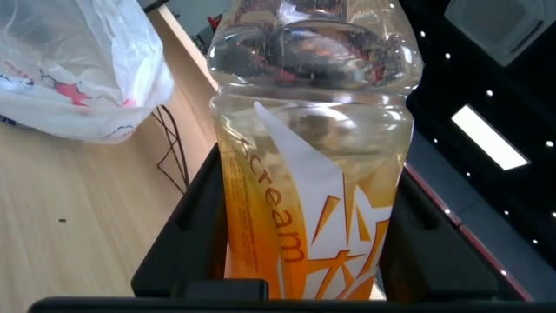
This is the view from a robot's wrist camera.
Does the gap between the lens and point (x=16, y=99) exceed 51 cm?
no

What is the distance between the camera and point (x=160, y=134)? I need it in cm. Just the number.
59.2

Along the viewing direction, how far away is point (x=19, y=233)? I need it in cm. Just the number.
21.1

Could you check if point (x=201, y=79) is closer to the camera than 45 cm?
no

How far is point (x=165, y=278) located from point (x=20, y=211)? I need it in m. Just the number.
0.237

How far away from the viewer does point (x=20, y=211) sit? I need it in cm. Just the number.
22.3

